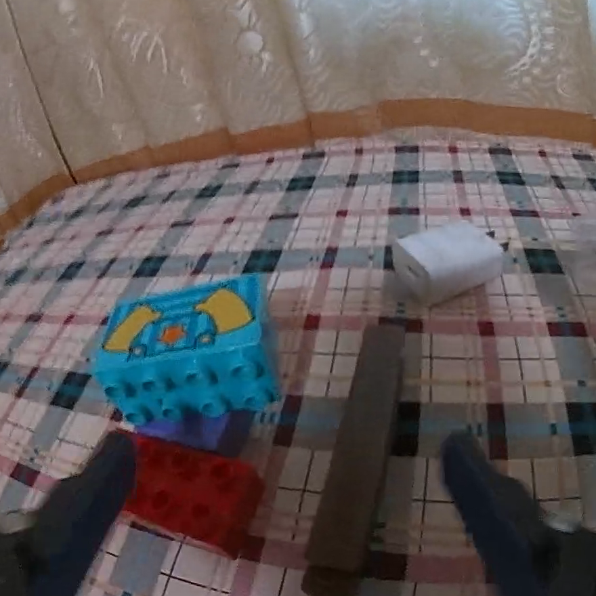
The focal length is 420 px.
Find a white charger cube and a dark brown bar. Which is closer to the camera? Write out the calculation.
White charger cube: pixel (445, 260), depth ≈ 18.6 cm
Dark brown bar: pixel (357, 456), depth ≈ 12.3 cm
Comparison: 12.3 < 18.6
Answer: dark brown bar
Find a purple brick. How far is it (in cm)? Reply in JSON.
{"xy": [202, 429], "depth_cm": 14.8}
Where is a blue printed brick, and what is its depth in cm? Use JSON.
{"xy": [188, 351], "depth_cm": 13.3}
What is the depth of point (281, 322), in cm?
20.8
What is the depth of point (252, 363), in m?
0.133
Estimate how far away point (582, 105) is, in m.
0.276
